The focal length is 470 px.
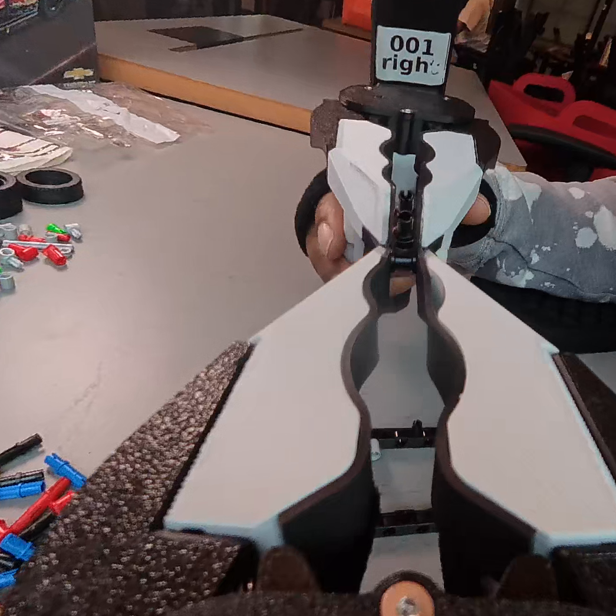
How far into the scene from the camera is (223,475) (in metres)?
0.075

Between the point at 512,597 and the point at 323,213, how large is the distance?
0.707 ft

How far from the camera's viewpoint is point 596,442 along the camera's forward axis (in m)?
0.068

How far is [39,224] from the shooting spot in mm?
399

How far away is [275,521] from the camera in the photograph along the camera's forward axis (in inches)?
2.63

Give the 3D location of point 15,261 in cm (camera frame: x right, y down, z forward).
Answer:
(-17.7, -3.0, 34.7)

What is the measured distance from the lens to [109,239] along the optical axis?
39.4cm

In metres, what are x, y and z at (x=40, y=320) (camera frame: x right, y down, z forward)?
(-0.145, 0.007, 0.309)

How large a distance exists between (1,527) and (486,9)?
13.668ft

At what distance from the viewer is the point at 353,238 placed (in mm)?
205

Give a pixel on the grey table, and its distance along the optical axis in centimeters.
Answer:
[155,320], 32.0 centimeters

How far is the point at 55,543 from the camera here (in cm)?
7.0

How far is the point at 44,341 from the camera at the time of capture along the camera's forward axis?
0.296m
